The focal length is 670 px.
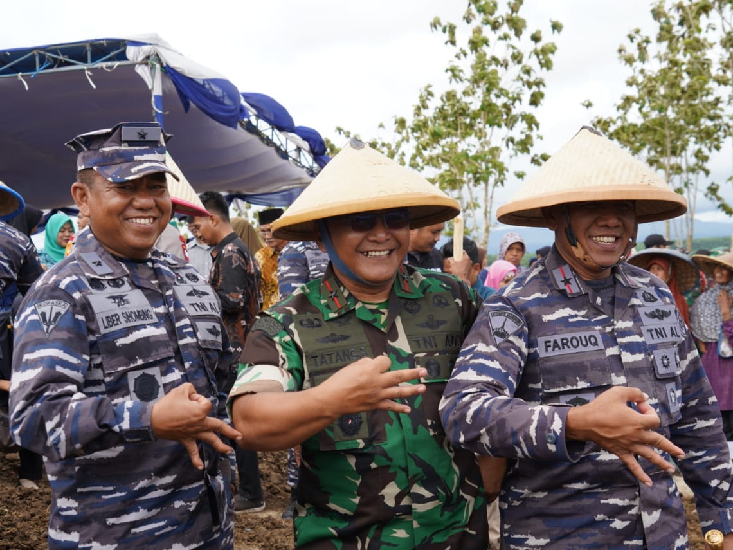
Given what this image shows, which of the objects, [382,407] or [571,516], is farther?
[571,516]

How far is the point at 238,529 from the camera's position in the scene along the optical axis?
15.4 ft

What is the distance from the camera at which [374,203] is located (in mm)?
1845

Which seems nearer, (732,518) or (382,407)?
(382,407)

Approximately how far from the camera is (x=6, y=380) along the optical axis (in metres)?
4.09

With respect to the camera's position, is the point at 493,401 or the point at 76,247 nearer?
the point at 493,401

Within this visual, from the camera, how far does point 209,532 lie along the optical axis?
2173mm

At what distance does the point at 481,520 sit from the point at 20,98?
989 cm

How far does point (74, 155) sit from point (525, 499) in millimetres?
12098

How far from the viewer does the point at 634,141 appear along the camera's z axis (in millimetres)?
19327

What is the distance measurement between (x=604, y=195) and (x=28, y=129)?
11.5m

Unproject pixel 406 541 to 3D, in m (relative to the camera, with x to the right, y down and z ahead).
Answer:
(0.11, 0.72, 1.81)

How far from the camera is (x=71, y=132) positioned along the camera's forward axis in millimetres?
11756

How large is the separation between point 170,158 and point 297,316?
4.47 ft

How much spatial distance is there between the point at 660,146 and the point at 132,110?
14.3 metres

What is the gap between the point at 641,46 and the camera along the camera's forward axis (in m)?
17.9

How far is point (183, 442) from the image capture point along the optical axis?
1736 mm

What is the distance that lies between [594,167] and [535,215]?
1.22 feet

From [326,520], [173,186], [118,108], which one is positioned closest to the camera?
[326,520]

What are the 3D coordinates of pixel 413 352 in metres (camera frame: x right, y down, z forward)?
(0.13, 0.22, 1.94)

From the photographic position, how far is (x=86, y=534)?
1970 mm

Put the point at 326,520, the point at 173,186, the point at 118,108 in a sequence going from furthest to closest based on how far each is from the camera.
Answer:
the point at 118,108, the point at 173,186, the point at 326,520

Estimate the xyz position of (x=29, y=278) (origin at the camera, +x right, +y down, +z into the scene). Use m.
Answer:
(-2.06, 0.02, 4.09)
